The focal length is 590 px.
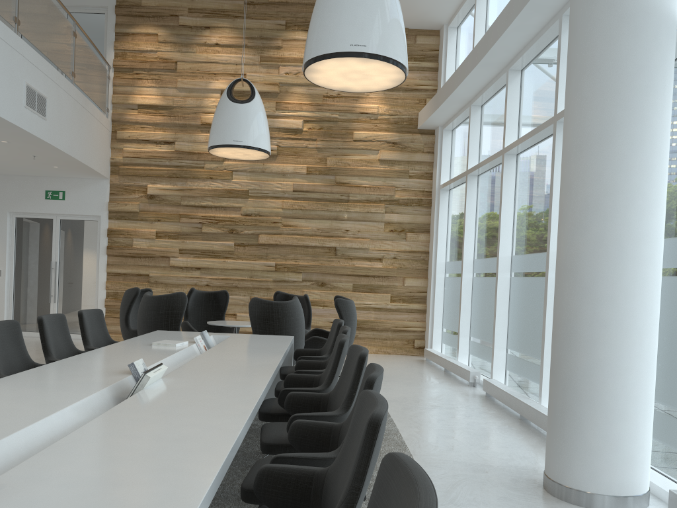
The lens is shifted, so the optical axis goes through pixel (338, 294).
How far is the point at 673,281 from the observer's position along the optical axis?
13.9 ft

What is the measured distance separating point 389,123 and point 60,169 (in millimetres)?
5985

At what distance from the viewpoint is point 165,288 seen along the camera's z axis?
11.2 m

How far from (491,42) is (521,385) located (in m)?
4.20

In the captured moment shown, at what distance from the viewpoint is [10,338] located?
436cm

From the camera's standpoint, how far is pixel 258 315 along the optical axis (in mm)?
6889

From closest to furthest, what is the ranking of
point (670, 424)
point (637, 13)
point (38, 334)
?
point (637, 13) < point (670, 424) < point (38, 334)

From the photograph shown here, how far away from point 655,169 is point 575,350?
4.08 ft

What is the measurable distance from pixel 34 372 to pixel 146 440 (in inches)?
67.5

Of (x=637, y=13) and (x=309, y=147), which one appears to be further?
(x=309, y=147)

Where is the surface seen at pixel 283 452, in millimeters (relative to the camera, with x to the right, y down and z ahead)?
(-317, 903, 3365)

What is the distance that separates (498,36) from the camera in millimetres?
6889

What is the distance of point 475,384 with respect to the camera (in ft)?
26.3

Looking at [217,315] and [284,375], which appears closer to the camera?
[284,375]

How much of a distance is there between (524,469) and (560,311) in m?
1.34

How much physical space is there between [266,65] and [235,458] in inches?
342

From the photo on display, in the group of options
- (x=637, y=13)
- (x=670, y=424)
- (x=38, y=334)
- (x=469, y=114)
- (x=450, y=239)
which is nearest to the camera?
(x=637, y=13)

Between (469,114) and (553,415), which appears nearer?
(553,415)

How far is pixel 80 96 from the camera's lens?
932cm

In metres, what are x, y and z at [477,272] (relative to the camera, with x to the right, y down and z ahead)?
(2.15, -0.35, 9.09)

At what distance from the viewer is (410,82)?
36.1 ft

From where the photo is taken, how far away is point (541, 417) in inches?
219

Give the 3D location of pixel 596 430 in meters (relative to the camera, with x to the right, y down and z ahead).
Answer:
(1.64, 0.87, 3.73)
